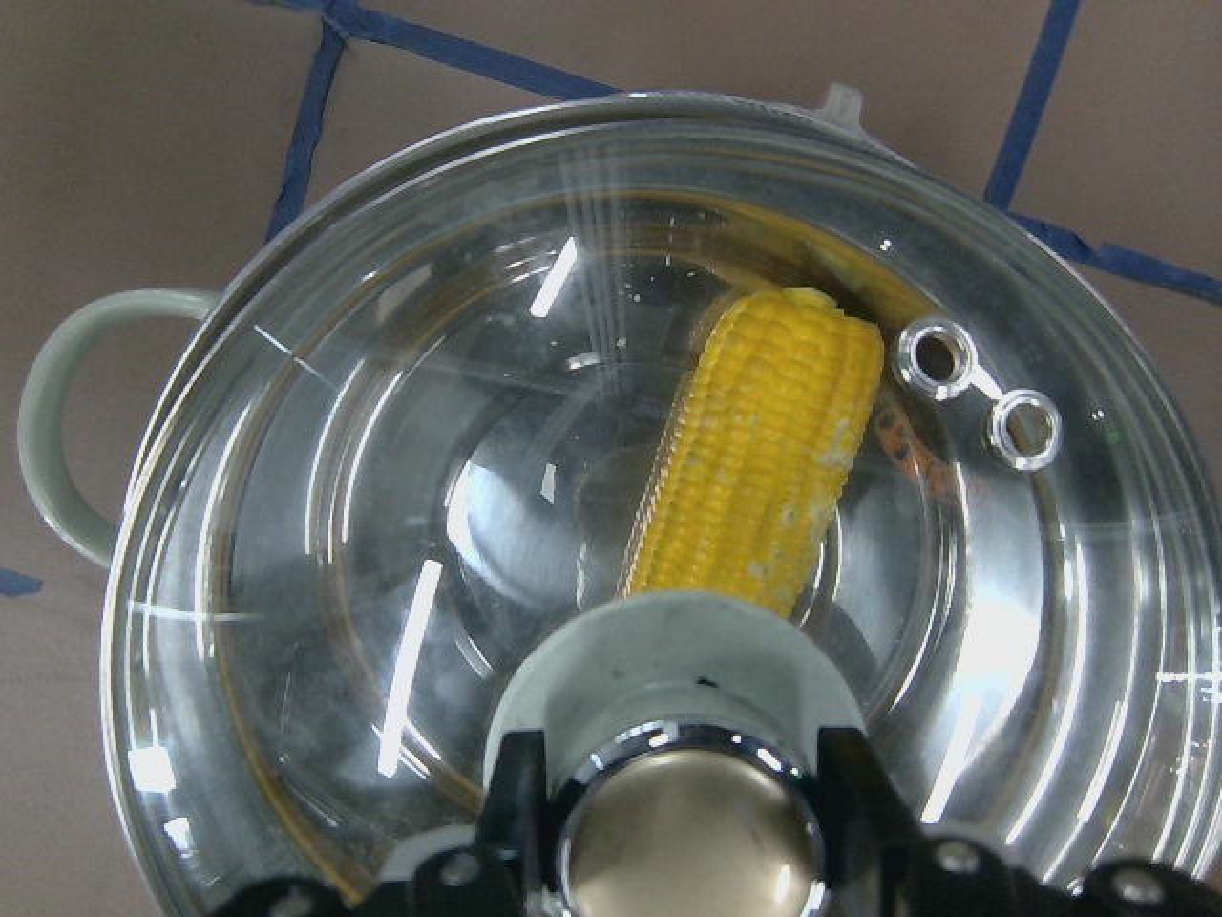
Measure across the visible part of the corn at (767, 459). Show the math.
True span ≈ 5.0 cm
Edge pixels: (671, 423), (841, 487)
Apparent span = √((841 − 671)² + (487 − 423)²) = 182 px
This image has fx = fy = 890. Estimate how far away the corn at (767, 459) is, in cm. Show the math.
Distance from the camera = focal length × true span / apparent span = 890 × 5.0 / 182 = 24.5 cm
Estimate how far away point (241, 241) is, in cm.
32.5
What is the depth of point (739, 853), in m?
0.134
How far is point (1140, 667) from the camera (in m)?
0.207
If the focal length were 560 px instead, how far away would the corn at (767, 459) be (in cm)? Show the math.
Distance from the camera = focal length × true span / apparent span = 560 × 5.0 / 182 = 15.4 cm
